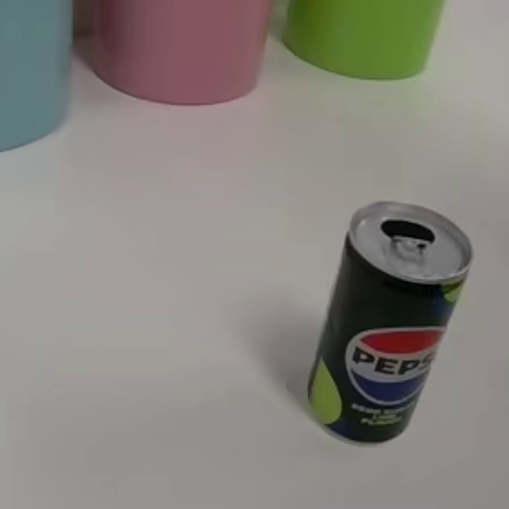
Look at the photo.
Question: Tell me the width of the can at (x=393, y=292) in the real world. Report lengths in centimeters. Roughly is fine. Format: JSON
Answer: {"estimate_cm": 5}

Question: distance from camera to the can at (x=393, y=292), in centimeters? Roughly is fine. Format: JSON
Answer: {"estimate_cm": 28}

